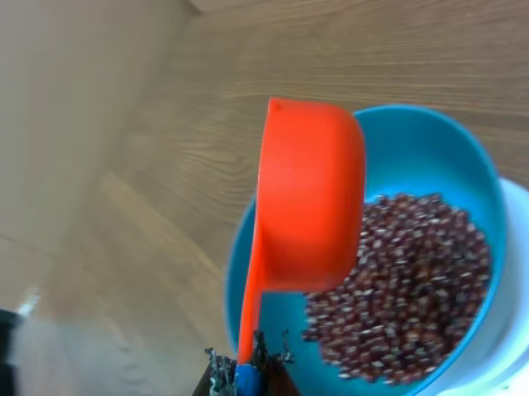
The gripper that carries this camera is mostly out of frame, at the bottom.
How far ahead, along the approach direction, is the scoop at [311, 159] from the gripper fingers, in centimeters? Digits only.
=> 4
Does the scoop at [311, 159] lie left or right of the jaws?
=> right
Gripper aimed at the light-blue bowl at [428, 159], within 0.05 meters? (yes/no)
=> no
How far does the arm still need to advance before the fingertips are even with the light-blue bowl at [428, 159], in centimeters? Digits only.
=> 17
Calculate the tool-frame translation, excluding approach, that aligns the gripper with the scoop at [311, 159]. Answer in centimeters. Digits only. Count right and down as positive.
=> [1, -4]
